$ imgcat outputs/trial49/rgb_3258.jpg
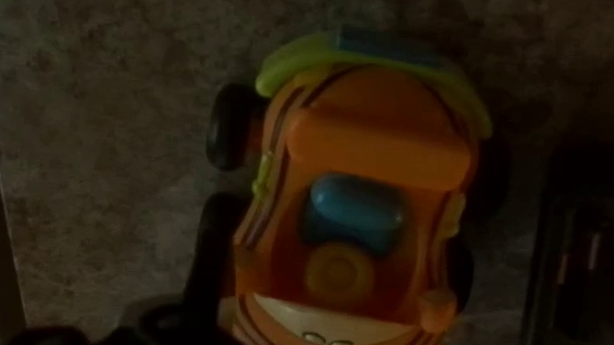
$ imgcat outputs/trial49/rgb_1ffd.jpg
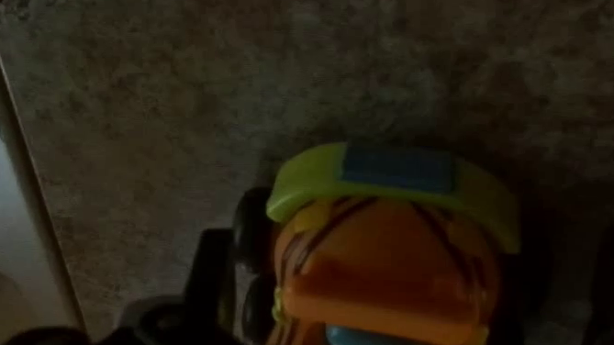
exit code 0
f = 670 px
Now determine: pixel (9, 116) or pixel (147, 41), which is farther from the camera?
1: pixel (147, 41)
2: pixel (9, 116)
2
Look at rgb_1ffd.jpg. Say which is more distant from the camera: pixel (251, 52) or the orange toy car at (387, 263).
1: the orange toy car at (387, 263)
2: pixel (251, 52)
2
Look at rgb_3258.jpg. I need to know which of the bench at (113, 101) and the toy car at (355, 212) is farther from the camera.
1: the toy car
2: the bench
2
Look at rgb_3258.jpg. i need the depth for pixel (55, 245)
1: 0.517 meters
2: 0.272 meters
2
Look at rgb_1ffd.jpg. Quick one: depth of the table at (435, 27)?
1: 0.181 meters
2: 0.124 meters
1
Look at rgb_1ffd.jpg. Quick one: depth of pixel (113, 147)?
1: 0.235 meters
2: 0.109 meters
1
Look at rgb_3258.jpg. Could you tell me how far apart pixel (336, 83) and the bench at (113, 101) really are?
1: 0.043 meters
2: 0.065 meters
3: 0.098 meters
3
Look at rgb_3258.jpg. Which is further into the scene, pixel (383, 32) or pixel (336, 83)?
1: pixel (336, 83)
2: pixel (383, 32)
2
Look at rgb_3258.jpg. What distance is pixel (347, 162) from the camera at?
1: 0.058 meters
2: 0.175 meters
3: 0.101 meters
2
